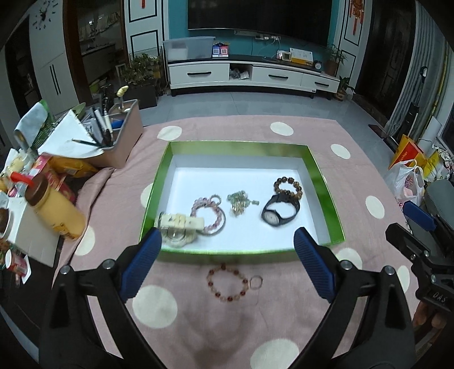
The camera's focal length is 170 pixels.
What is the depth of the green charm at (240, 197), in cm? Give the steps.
Actual span: about 3.4 cm
Edges: (238, 191), (245, 208)
Span in pixels = sqrt((245 - 238)^2 + (208 - 191)^2) = 18 px
Depth = focal length * actual span / span in pixels = 170 * 3.4 / 18 = 32.1 cm
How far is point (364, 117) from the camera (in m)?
1.740
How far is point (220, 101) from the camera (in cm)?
156.6
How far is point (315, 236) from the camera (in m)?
0.270
